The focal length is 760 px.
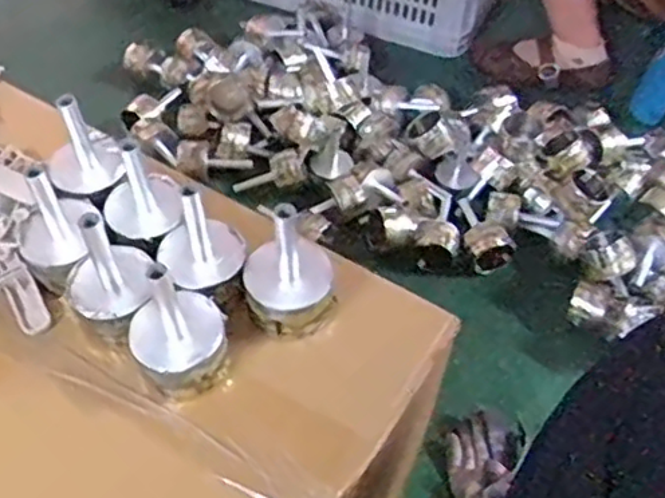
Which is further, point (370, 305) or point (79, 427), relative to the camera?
point (370, 305)

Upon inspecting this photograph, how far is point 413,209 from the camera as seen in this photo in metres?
1.059

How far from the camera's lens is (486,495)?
81.3 cm

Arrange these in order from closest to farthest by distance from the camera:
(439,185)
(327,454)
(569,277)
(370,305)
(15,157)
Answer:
(327,454), (370,305), (15,157), (569,277), (439,185)

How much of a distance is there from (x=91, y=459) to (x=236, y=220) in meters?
0.234

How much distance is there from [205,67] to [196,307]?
82.7 cm

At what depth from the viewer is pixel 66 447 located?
1.626ft

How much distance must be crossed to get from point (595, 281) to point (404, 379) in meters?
0.529

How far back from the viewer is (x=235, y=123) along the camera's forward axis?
3.775 ft

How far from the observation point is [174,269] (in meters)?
0.545

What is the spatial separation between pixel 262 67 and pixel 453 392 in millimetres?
642

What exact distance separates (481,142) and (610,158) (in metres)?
0.191

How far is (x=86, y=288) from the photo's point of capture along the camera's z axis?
53.1cm

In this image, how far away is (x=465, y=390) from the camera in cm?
91.4

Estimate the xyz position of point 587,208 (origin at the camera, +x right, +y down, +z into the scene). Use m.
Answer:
(0.344, -0.055, 1.027)

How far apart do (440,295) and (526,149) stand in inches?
10.08

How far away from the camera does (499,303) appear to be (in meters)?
1.027

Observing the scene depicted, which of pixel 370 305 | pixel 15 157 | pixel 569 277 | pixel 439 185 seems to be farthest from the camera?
pixel 439 185

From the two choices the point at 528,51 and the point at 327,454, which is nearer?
the point at 327,454

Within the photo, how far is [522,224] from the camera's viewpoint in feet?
3.532

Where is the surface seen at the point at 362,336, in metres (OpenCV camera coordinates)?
(0.022, 0.064, 0.550)

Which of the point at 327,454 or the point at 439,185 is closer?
the point at 327,454

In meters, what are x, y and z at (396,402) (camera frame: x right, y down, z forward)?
(0.043, 0.103, 0.512)
